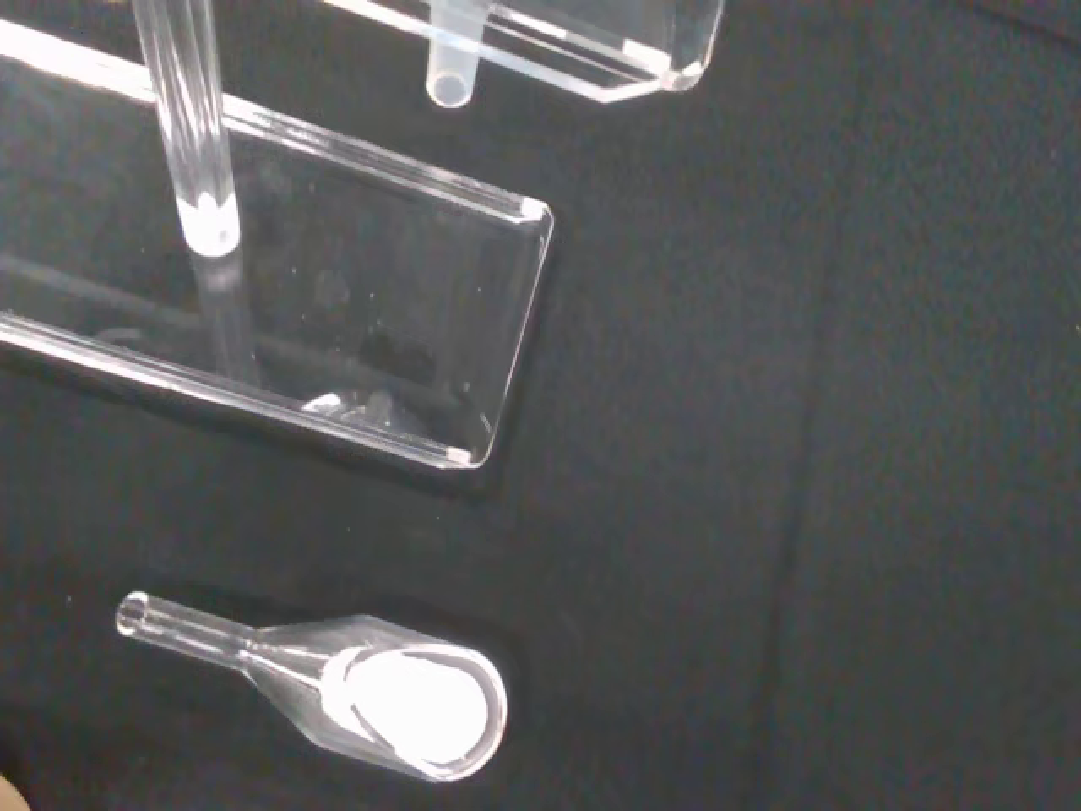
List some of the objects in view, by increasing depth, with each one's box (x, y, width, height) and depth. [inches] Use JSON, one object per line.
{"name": "clear glass tube", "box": [426, 0, 62, 108], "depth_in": 8.4}
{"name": "clear glass tube", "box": [133, 0, 107, 257], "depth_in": 8.6}
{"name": "clear glass flask", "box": [115, 591, 392, 191], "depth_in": 10.7}
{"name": "clear rectangular tray", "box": [0, 20, 552, 448], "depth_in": 12.8}

